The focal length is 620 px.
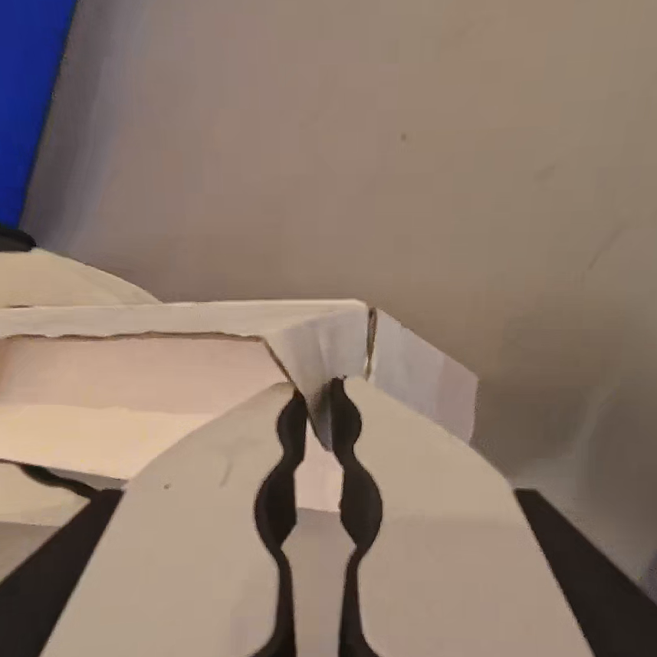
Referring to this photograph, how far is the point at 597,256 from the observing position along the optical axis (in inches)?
9.41

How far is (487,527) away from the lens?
0.084m

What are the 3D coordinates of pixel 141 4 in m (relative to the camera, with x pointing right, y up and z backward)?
(-0.104, 0.174, -0.382)

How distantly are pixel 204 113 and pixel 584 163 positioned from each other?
19.3 cm

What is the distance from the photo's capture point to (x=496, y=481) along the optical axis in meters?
0.094

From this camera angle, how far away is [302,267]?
0.297 meters

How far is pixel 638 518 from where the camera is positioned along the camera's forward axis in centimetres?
21.0

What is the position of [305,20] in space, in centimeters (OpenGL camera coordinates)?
(-1.1, 14.2, -32.6)

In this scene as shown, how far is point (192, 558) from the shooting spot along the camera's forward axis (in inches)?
3.08

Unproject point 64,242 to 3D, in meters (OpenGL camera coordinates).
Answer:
(-0.154, 0.046, -0.375)

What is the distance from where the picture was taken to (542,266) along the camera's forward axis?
0.811ft

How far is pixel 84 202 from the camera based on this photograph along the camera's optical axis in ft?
1.227

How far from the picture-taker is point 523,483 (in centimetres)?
23.0
